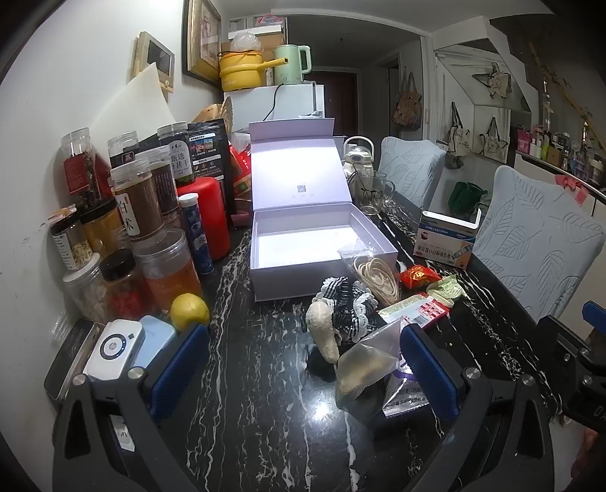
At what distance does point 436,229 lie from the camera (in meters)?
0.377

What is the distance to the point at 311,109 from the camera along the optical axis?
3.313ft

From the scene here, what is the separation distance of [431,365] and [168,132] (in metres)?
0.442

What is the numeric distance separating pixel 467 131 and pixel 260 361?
101.13 inches

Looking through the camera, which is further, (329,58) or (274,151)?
(329,58)

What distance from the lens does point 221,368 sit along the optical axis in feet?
0.782

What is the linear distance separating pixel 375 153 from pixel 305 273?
3.508 metres

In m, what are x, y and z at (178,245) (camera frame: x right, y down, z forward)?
(-0.165, -0.014, 0.280)

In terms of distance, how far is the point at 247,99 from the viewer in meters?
0.947

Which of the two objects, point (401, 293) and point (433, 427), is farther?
point (401, 293)

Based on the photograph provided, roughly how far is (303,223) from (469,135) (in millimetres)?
2304

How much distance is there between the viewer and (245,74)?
0.846 metres

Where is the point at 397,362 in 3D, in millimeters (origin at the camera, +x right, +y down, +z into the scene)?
(83, 92, 173)

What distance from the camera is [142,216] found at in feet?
0.810

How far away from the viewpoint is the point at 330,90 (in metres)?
3.150

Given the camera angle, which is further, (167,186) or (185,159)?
(185,159)

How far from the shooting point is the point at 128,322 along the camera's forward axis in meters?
0.230

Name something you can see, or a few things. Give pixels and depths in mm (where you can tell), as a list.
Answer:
- glass cup (373, 193)
- lemon (189, 312): 257 mm
- red canister (210, 215): 391 mm
- black-and-white frilly scrunchie (350, 306): 234 mm
- open lilac box (265, 274): 316 mm
